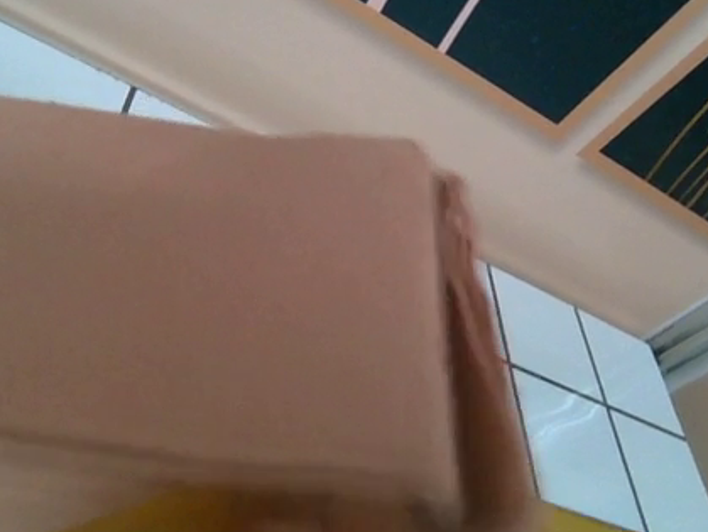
**how far away is the spot at (308, 117) from the camera in this shot
Roughly is fine.**
That's 19in.

**Does the spot at (125, 517) lie farther from the camera than the spot at (244, 122)? (yes/no)**
No

**Is the gap between the camera and the spot at (526, 124) smaller than 40in? (yes/no)**
Yes

**depth from camera for the spot at (629, 517)
Roughly is fine.**
The depth is 18in.

